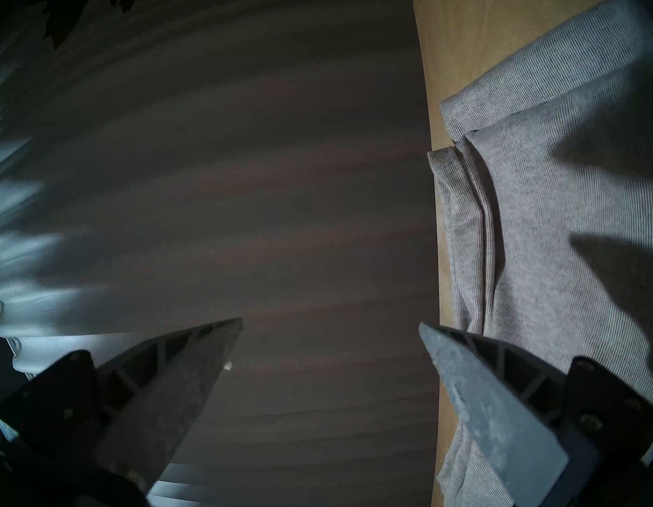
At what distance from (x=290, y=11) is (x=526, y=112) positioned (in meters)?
0.802

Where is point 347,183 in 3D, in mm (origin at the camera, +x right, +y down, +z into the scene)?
(61, -203, 777)

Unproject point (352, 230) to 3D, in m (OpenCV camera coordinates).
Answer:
(0.080, -0.070, 0.822)

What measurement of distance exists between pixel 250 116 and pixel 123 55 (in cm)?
46.1

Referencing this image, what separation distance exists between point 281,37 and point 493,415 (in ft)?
2.892

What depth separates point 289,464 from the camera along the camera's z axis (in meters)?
1.179

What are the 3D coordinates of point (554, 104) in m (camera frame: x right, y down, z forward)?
(0.107, -0.070, 0.104)

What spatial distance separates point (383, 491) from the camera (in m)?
1.260

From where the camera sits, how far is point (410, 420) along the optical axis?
1093 mm

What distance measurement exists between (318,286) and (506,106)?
30.65 inches

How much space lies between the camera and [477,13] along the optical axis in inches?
5.99

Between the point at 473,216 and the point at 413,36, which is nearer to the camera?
the point at 473,216

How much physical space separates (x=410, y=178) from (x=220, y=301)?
28.50 inches

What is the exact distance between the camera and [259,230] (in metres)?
0.818

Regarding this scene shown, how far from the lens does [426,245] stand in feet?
2.771

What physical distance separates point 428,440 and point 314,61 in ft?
5.037

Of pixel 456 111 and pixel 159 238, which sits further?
pixel 159 238

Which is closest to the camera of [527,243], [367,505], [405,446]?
[527,243]

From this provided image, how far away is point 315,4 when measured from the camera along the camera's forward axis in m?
0.630

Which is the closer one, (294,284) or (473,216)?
(473,216)

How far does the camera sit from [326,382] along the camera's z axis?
39.91 inches

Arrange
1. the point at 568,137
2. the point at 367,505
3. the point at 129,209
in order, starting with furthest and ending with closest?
the point at 367,505
the point at 129,209
the point at 568,137

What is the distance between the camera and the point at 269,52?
0.671 meters
